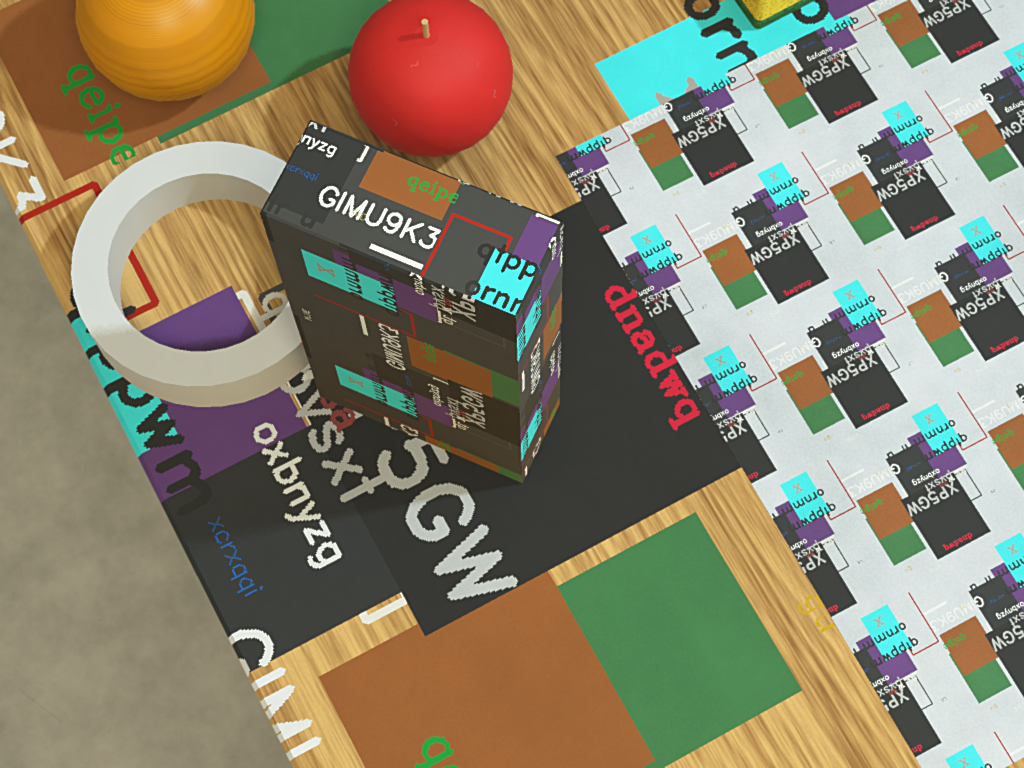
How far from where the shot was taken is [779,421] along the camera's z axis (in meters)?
0.751

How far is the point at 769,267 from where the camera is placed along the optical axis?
773mm

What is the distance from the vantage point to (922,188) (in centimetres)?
78.4

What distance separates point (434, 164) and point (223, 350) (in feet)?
0.402

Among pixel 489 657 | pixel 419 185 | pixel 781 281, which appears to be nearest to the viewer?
pixel 419 185

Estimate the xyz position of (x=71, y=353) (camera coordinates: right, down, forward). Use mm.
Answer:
(-408, -28, 1782)

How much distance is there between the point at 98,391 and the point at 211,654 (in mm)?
272

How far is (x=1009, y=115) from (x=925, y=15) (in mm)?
57

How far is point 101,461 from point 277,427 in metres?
1.033

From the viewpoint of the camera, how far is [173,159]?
2.517 ft

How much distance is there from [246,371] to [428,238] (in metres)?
0.167

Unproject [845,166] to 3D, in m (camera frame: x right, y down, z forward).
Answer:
(0.137, -0.089, 0.788)

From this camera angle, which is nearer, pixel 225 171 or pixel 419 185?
pixel 419 185

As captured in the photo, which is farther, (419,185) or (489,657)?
(489,657)

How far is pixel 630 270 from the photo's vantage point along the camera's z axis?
0.774 meters

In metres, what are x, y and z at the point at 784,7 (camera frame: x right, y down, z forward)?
(0.114, -0.157, 0.803)

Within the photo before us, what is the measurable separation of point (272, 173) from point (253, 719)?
982 millimetres

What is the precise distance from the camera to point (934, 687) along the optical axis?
714 millimetres

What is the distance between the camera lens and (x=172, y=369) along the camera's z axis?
737mm

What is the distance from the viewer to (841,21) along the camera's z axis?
0.811 m

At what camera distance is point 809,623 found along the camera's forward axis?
2.373 feet

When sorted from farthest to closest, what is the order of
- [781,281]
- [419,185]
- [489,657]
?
1. [781,281]
2. [489,657]
3. [419,185]

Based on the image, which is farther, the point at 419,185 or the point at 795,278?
the point at 795,278
